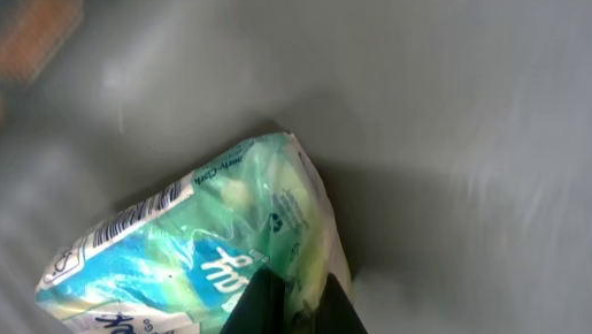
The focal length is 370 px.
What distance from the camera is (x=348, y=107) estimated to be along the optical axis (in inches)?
3.98

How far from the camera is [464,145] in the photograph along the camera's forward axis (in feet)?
0.319

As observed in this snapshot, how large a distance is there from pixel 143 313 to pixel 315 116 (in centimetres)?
7.8

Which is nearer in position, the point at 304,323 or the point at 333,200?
the point at 304,323

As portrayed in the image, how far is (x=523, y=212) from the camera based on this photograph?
0.097 meters

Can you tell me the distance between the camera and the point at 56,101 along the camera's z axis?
0.114 m

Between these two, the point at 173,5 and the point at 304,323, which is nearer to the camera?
the point at 304,323

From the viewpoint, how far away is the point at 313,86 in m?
0.102

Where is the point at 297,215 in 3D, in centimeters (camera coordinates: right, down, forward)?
(0.0, 1.1, 8.7)

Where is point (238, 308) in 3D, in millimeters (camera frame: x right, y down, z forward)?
(-11, 28, 74)

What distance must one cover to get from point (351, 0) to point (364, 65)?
17 millimetres

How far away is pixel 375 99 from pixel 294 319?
5.8 centimetres

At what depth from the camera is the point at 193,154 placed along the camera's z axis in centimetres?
11.2

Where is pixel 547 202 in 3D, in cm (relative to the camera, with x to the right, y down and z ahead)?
(6.5, 0.9, 9.6)

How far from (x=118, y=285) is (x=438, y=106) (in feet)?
0.338

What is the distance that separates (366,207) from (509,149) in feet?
0.130

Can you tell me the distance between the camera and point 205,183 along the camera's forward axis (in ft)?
0.322

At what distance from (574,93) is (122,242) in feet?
0.411

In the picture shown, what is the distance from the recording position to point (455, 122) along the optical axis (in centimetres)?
9.7

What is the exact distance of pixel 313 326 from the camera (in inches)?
3.11
